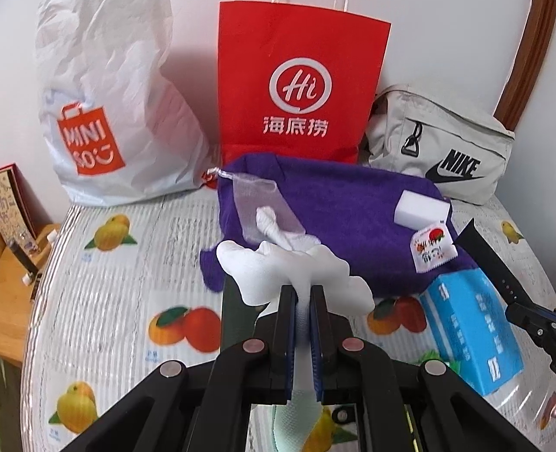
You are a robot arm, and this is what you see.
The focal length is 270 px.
1. Which one is closer to the lens, the fruit-print tablecloth at x=130, y=293 or the blue tissue pack at x=473, y=332, in this image?
the blue tissue pack
2. Tell me the distance from the viewpoint to the spot at pixel x=289, y=14. (Unit: cm)
25.1 centimeters
3. What depth would a depth sensor at the camera report for the white Miniso bag at x=105, y=97? (Unit: cm)
21.6 centimeters
4. In terms of depth, which comes first from the camera: the beige Nike pouch at x=442, y=150 or the pale green cuff at x=296, y=427?
the pale green cuff
